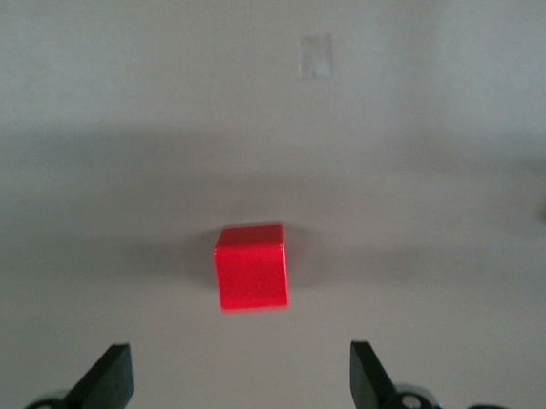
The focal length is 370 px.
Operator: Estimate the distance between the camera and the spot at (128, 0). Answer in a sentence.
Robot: The camera is 0.254 m from the spot at (128, 0).
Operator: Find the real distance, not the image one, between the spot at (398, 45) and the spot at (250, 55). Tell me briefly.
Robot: Estimated: 0.106 m.
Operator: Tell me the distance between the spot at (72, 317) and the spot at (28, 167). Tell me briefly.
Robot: Roughly 0.134 m.
